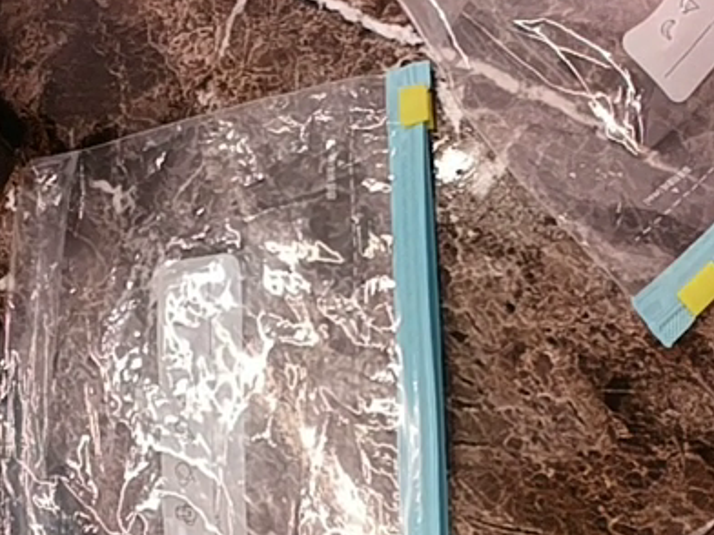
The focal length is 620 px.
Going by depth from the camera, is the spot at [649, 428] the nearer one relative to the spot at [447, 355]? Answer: Yes
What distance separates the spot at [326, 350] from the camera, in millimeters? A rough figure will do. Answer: 196 mm
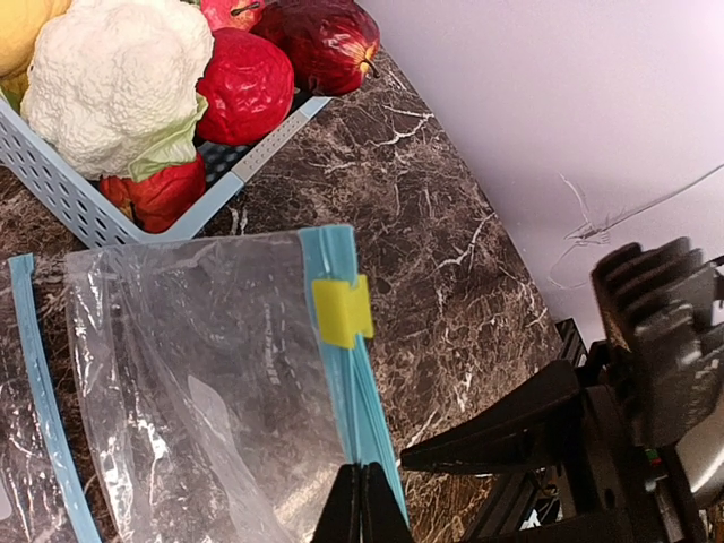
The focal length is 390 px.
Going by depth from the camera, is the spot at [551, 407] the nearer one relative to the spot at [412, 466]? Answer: Yes
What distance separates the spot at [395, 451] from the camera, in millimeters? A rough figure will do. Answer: 291 mm
